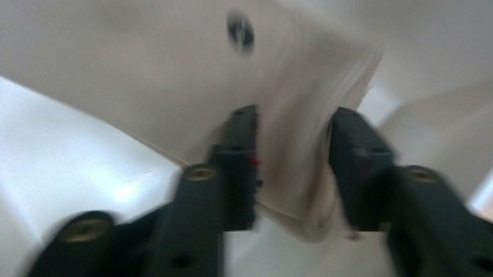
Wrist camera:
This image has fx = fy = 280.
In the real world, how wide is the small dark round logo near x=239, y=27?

1.2 cm

